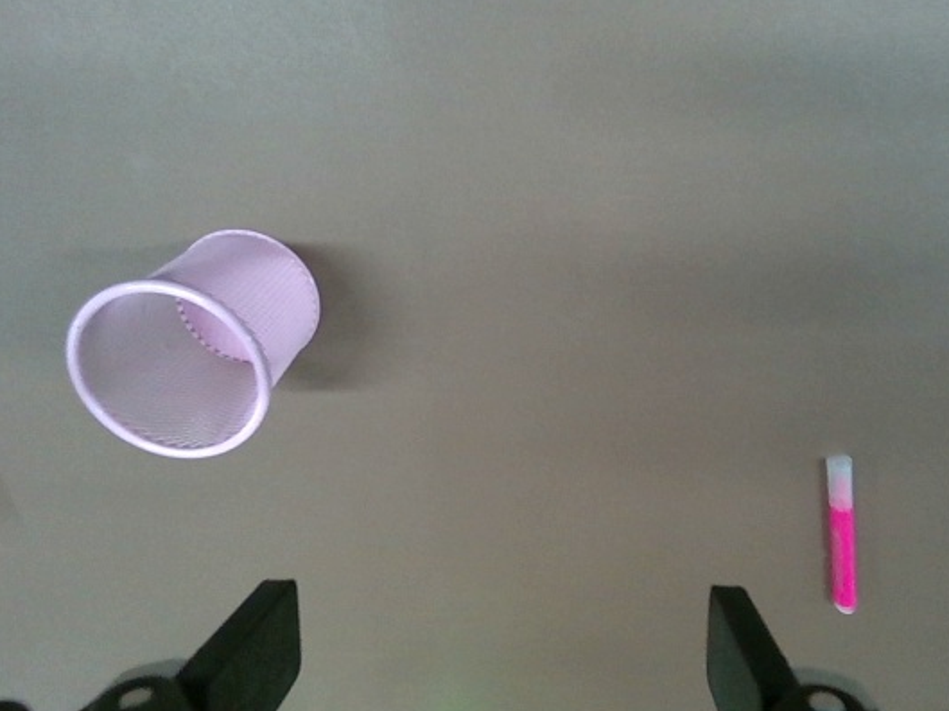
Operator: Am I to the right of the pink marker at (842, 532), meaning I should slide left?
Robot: no
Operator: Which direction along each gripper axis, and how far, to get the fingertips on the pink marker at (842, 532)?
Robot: right 211 mm, down 80 mm and forward 302 mm
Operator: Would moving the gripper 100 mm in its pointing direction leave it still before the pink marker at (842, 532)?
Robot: yes
